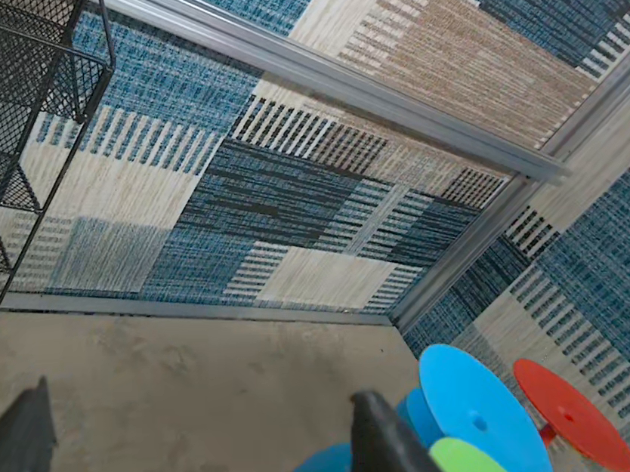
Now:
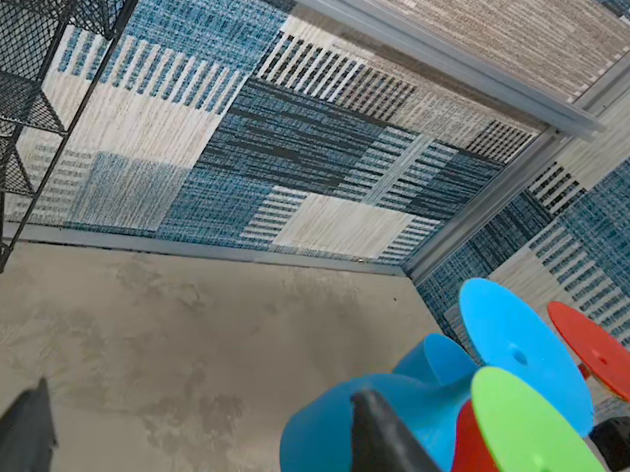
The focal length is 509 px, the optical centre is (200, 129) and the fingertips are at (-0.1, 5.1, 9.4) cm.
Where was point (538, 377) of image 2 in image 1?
[498, 446]
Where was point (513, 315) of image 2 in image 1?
[473, 378]
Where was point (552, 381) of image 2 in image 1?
[512, 449]
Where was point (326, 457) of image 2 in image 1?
out of view
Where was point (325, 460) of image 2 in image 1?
out of view
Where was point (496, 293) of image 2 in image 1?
[455, 357]
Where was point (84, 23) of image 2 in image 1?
[57, 109]
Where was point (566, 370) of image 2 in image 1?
[526, 435]
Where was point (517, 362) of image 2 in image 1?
[477, 429]
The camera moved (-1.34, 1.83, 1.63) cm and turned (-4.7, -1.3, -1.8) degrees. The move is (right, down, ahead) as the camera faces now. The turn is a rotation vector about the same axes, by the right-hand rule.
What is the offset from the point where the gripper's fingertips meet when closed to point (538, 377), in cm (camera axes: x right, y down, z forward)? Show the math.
In image 1: (498, 446)
Lens distortion: small
With the camera's turn undone = (498, 446) rotated by (4.7, 1.3, 1.8) degrees = (490, 403)
Parallax in x = 490 - 538 = -48 px
Pixels from centre = 490 - 200 = 290 px
Depth = (focal length × move right - pixels from centre × move ahead) / parallax = (509 × (-1.34) - 290 × 1.63) / (-48) = (-682.06 - 472.7) / (-48) = -1154.76 / (-48) = 24.1 cm
Right of the camera ≈ 16.1 cm
Down from the camera ≈ 11.1 cm
From the fingertips = (right, down, depth) - fingertips = (16.1, 11.1, 24.1) - (-0.1, 5.1, 9.4) = (16.2, 6.0, 14.7) cm
Between the fingers? no
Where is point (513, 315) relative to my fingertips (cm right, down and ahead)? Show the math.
In image 1: (473, 378)
Lens distortion: small
With the camera's turn undone = (473, 378) rotated by (4.7, 1.3, 1.8) degrees = (471, 339)
Parallax in x = 471 - 513 = -42 px
Pixels from centre = 471 - 200 = 271 px
Depth = (focal length × move right - pixels from centre × move ahead) / parallax = (509 × (-1.34) - 271 × 1.63) / (-42) = (-682.06 - 441.73) / (-42) = -1123.79 / (-42) = 26.8 cm
Right of the camera ≈ 16.6 cm
Down from the camera ≈ 9.2 cm
From the fingertips = (right, down, depth) - fingertips = (16.6, 9.2, 26.8) - (-0.1, 5.1, 9.4) = (16.7, 4.1, 17.4) cm
Between the fingers? no
